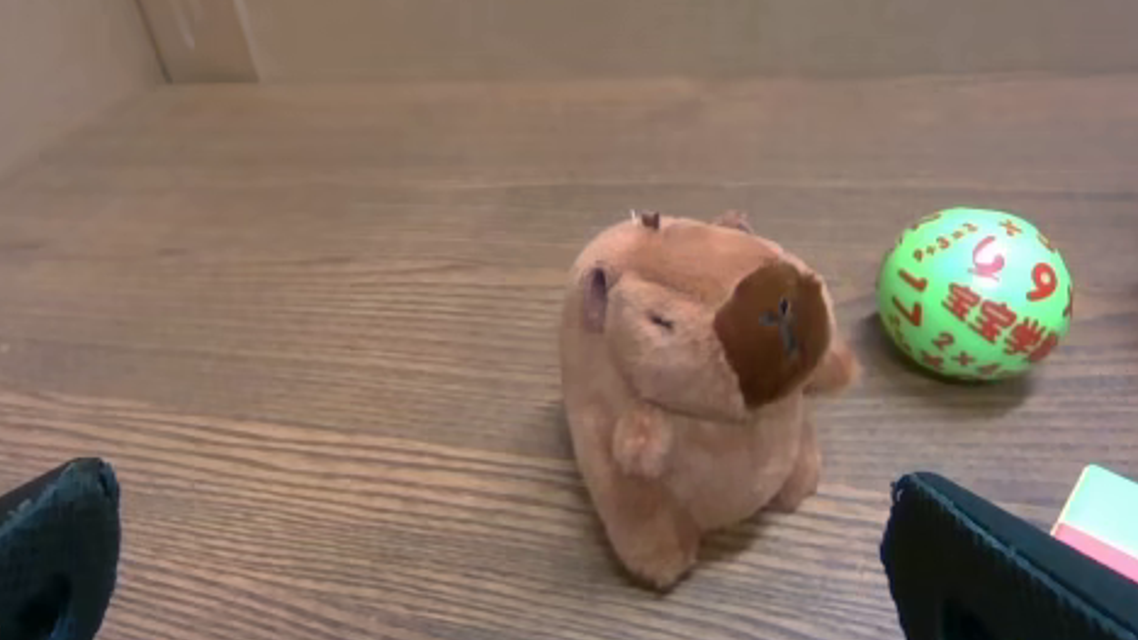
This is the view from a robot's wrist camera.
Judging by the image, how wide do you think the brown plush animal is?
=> approx. 8.9 cm
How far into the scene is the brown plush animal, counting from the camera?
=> approx. 21.5 cm
